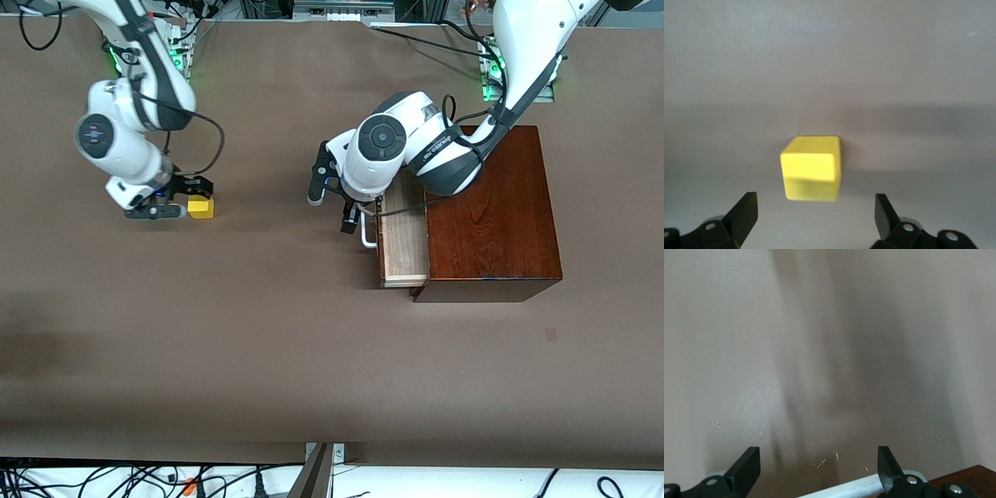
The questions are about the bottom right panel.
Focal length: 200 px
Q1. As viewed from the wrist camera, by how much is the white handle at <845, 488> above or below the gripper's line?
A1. down: 2.1 cm

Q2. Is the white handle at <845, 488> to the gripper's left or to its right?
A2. right

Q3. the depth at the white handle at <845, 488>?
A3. 14.9 cm

